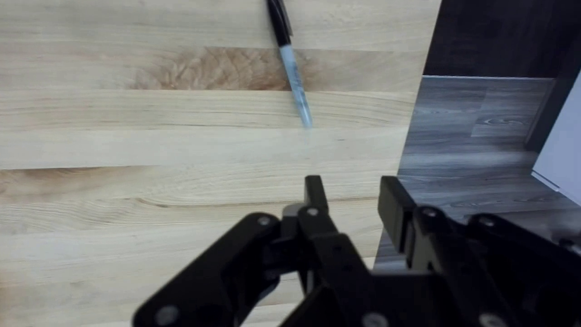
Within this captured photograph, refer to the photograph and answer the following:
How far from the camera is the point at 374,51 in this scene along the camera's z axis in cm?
34.1

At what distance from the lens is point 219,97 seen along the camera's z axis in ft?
1.113

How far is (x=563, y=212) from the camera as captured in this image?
1844 mm

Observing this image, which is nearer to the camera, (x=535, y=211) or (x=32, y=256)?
(x=32, y=256)

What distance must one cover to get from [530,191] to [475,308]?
80.17 inches

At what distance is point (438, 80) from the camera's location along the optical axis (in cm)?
131.9

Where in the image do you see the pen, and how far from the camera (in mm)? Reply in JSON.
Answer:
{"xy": [290, 64], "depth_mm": 327}

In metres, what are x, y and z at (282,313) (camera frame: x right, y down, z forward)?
(-0.016, 0.238, 0.530)

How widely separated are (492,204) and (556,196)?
1.202 ft

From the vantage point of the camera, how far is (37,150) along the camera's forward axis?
13.26 inches

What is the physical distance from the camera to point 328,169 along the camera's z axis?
1.320 feet

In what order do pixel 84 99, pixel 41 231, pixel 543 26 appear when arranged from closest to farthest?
pixel 84 99
pixel 41 231
pixel 543 26

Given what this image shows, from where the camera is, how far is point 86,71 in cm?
30.8

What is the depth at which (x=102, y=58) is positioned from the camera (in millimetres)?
305

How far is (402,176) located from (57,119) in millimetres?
1422

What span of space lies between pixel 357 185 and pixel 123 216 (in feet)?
0.936

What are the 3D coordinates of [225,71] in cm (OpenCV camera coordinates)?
(-6.6, -9.2, 32.8)

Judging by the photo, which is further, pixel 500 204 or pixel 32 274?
pixel 500 204
